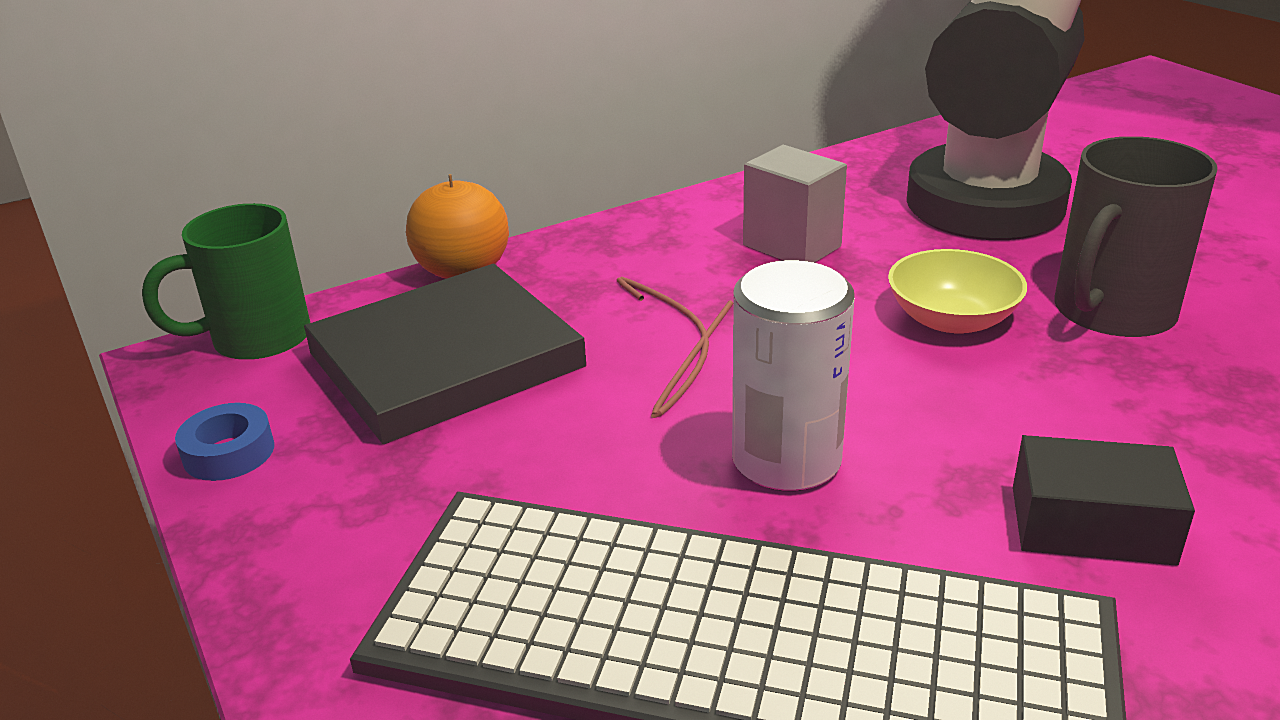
Operator: What distance is there between the can at pixel x=790, y=373 and the box at pixel x=1101, y=500 in centimeters? Digits only.
Robot: 17.3
Operator: distance camera the bowl at pixel x=956, y=289
In centimeters, please. Digits only.
Robot: 83.8
Operator: Compare the depth of the box at pixel x=1101, y=500 and the point at x=456, y=178. Which is farther?
Robot: point at x=456, y=178
Operator: Could you work out the distance between the bowl at pixel x=956, y=289 and the point at x=1162, y=474 in centimeters? Digits only.
Robot: 26.5
